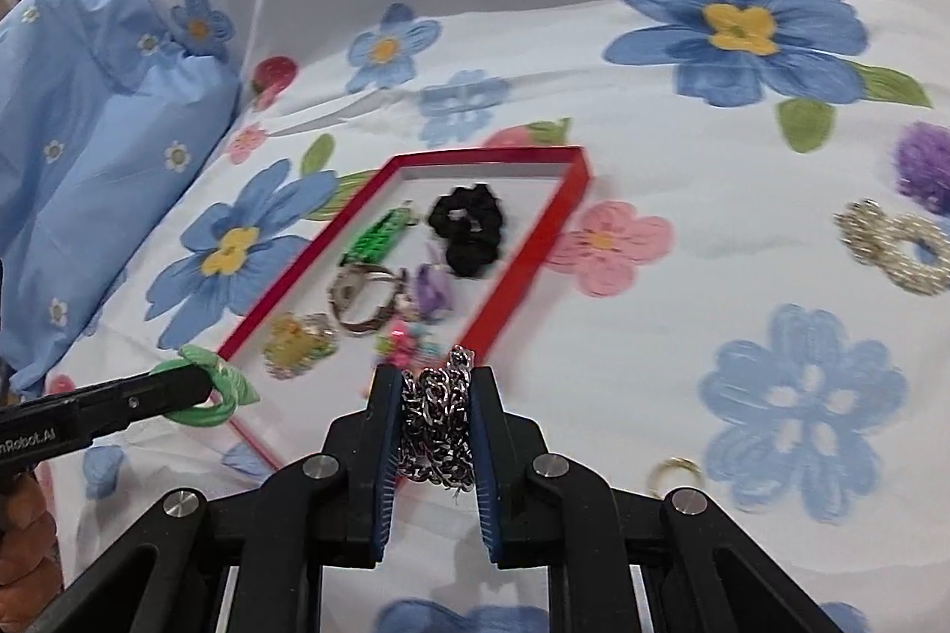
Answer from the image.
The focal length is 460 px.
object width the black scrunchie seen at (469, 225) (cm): 4.7
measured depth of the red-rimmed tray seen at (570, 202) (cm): 30.7
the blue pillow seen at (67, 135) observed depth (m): 0.656
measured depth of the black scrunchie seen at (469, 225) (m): 0.329
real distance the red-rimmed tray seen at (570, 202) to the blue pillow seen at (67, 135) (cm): 88.1
